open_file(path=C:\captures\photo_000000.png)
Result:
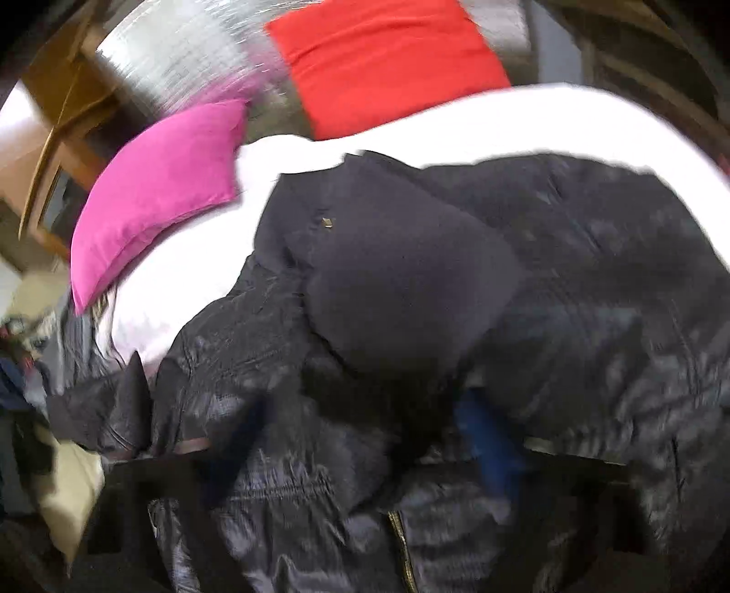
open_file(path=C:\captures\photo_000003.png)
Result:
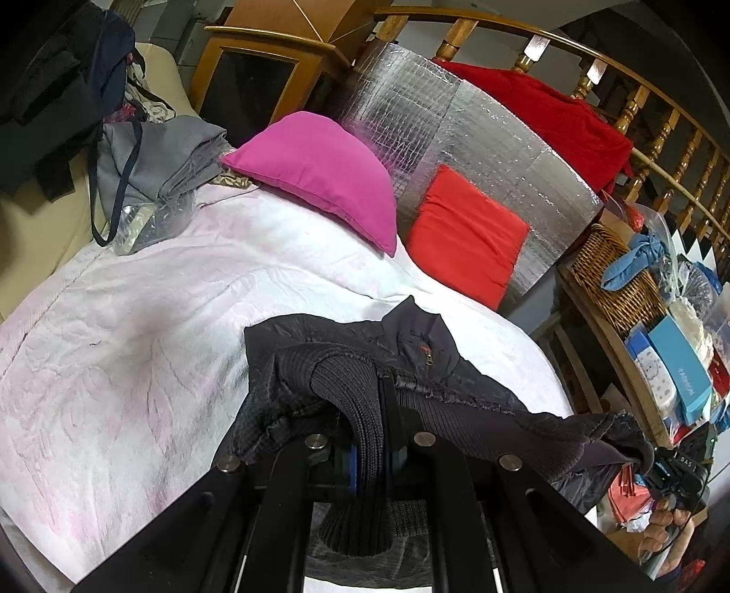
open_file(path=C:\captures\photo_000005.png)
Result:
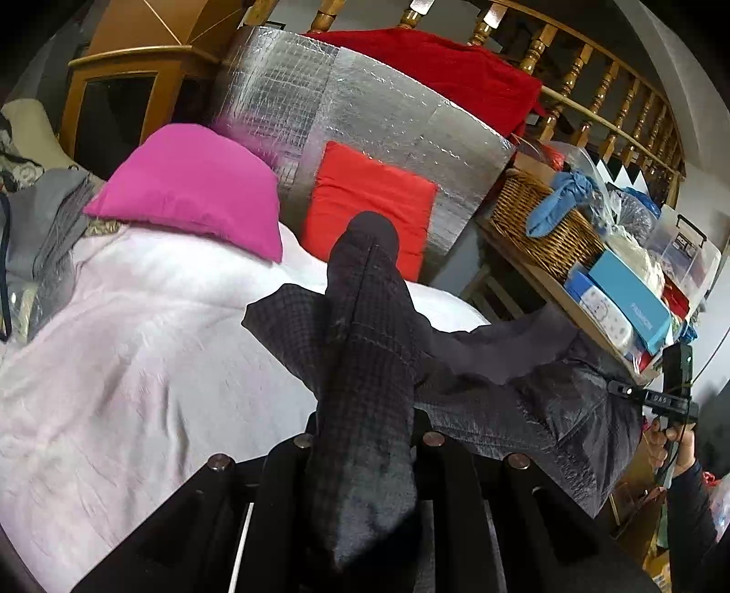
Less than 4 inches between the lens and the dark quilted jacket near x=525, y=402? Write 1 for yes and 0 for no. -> 0
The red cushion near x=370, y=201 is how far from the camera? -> 30.8 inches.
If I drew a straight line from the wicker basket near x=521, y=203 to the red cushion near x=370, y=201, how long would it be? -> 18.6 inches.
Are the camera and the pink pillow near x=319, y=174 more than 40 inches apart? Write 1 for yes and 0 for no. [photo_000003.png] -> 0
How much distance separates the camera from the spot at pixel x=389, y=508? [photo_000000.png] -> 3.6 inches.
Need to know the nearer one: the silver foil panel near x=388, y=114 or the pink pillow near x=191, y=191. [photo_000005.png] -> The pink pillow.
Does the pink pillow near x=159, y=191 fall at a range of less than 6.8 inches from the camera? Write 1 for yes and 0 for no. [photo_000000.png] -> 0
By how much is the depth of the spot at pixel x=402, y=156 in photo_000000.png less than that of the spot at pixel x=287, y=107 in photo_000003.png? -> 13.7 inches.
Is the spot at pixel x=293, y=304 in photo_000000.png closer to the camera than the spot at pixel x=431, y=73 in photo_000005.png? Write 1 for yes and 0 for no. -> 1
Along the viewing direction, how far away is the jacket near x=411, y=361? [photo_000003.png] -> 17.1 inches.
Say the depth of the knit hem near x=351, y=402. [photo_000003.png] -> 4.0 inches.
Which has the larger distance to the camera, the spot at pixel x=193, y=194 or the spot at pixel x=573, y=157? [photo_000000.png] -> The spot at pixel x=193, y=194.
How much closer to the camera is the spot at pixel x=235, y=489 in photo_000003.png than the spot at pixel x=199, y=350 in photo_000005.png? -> 12.2 inches.
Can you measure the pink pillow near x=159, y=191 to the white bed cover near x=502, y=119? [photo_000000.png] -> 15.6 inches.
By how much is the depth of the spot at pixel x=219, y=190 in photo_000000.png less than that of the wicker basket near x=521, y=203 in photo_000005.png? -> 18.2 inches.
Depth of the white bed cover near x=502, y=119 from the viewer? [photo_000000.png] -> 8.6 inches.
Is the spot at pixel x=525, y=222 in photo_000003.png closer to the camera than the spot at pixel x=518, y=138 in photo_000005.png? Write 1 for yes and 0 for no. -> 0
